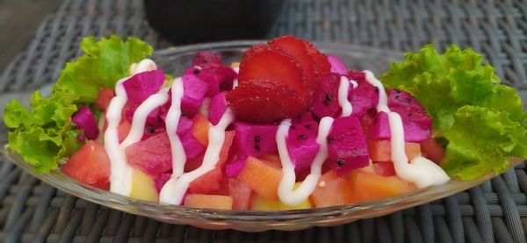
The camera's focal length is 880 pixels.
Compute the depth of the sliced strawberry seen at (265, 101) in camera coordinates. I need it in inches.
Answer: That's 13.9 in.
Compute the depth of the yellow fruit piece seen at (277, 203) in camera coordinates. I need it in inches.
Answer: That's 13.6 in.
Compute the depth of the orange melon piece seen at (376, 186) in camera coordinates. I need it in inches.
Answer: That's 13.4 in.
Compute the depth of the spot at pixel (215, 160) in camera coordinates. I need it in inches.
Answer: That's 14.1 in.
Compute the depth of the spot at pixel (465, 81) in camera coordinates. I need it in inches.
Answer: That's 14.6 in.
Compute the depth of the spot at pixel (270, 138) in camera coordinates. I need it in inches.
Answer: That's 14.1 in.
